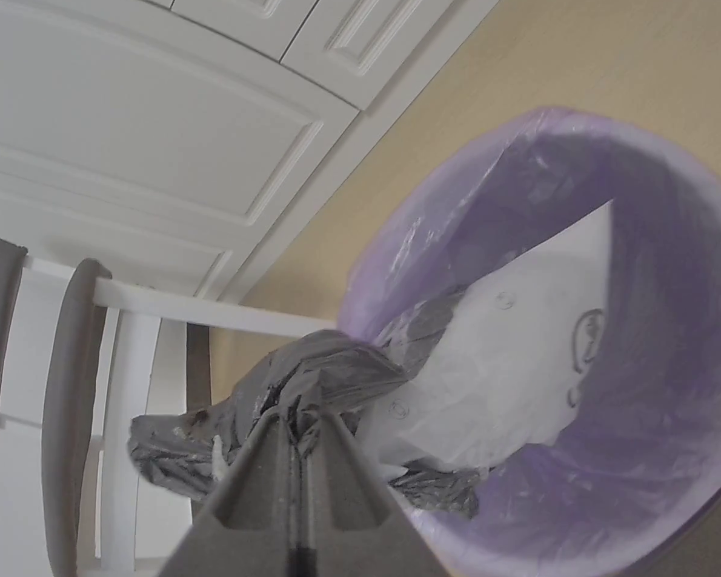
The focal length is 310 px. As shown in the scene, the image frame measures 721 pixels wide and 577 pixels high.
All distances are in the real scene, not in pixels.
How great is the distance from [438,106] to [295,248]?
468 millimetres

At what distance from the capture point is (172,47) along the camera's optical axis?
0.32 meters

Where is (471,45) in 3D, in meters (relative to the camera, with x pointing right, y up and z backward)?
(0.217, 0.414, -0.454)

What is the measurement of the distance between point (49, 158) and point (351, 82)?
577 mm

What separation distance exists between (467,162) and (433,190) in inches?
1.09

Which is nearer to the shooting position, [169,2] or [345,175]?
[169,2]

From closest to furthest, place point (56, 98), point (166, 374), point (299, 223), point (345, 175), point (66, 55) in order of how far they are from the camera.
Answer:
point (66, 55) < point (56, 98) < point (345, 175) < point (299, 223) < point (166, 374)

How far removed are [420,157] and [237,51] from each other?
13.76 inches

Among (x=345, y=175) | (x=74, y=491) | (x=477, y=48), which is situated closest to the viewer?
(x=74, y=491)

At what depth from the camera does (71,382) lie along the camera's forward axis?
0.20 m

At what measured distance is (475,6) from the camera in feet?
1.33

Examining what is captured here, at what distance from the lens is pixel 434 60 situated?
18.86 inches

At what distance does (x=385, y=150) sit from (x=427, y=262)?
0.48 m

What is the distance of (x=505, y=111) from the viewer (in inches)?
16.16

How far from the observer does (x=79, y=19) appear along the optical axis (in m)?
0.22

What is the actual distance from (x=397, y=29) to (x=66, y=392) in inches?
25.11

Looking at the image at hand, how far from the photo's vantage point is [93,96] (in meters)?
0.32

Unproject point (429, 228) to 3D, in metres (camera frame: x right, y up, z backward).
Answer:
(0.042, 0.035, -0.186)

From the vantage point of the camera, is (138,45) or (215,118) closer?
(138,45)

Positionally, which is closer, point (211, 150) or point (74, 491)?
point (74, 491)

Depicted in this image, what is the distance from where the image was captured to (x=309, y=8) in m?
0.34

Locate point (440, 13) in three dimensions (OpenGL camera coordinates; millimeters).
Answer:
(153, 434, -399)

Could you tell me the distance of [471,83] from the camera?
45.5 cm
